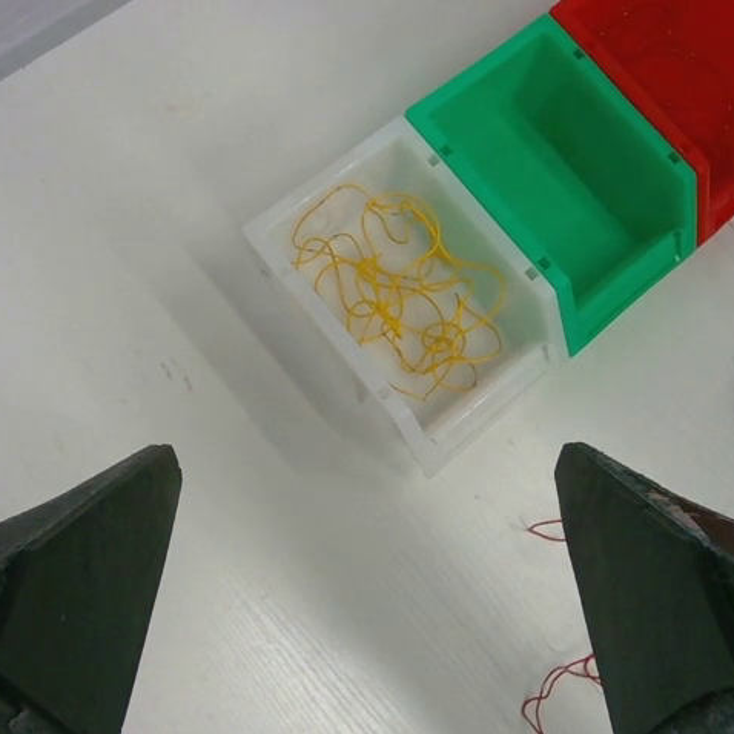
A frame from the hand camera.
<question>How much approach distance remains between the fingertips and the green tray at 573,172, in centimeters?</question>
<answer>33.7 centimeters.</answer>
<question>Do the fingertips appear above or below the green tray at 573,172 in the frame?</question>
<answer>Below.</answer>
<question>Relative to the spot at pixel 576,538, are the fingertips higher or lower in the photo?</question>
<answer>Higher.</answer>
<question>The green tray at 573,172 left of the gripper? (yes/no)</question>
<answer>No.</answer>
